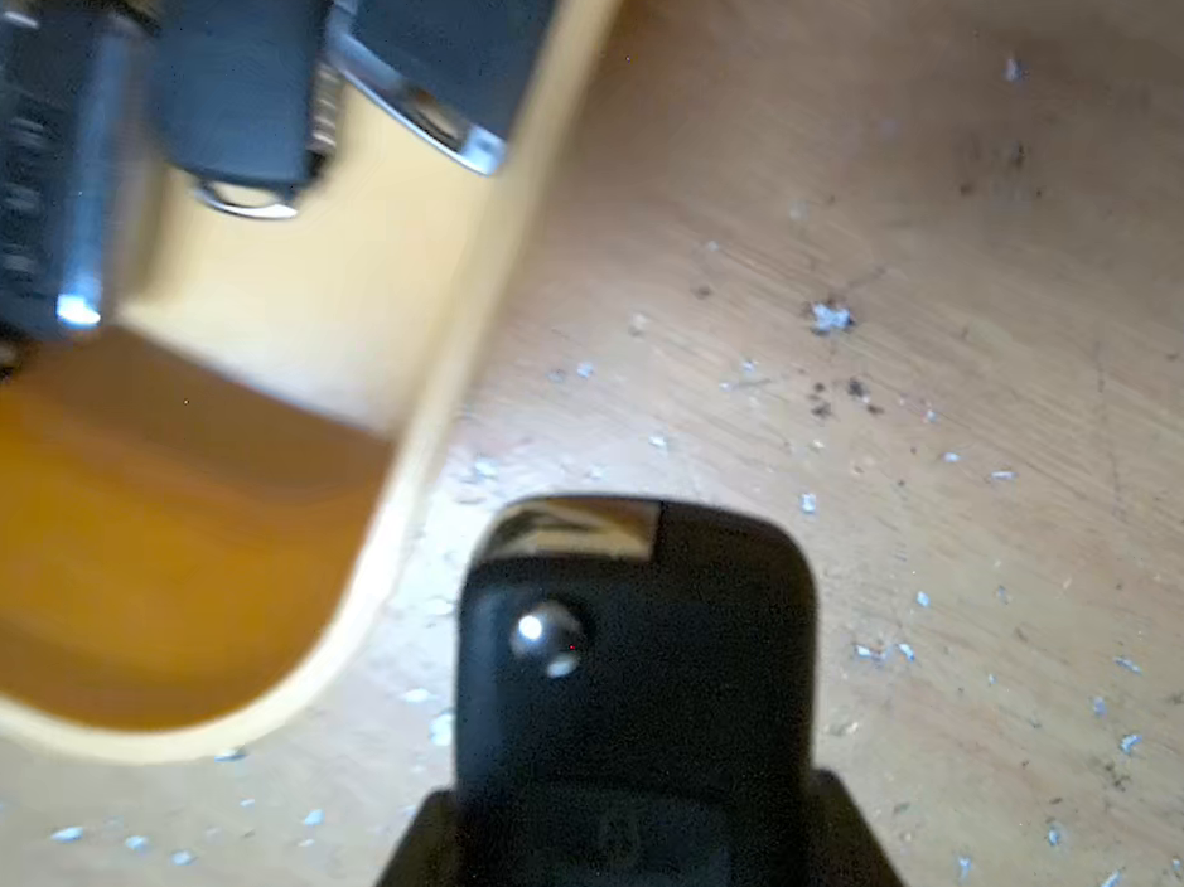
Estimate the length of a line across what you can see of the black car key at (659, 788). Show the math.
True size: about 3.2 cm
Edge pixels: (455, 779), (804, 796)
Size in pixels = sqrt((804 - 455)^2 + (796 - 779)^2) = 349 px
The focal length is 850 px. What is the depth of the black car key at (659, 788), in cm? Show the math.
Distance from the camera = focal length * true size / size in pixels = 850 * 3.2 / 349 = 7.8 cm
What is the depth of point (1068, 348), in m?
0.177
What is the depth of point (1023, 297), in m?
0.175
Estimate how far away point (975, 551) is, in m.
0.187
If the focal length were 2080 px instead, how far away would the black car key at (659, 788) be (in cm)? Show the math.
Distance from the camera = focal length * true size / size in pixels = 2080 * 3.2 / 349 = 19.1 cm
